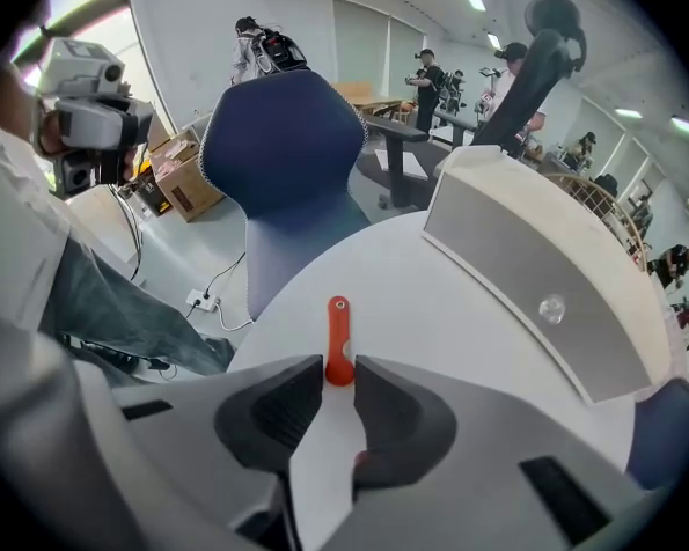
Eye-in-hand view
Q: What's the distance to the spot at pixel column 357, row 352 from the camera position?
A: 0.118 metres
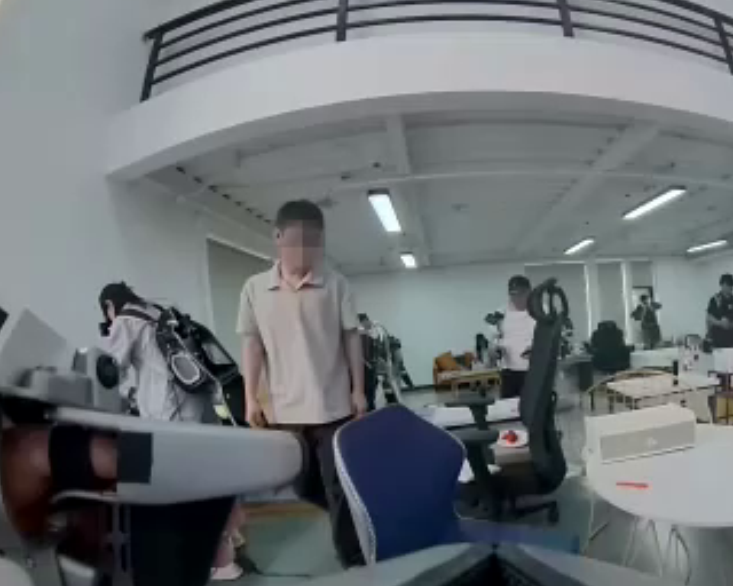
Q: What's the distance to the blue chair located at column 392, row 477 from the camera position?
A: 0.731 metres
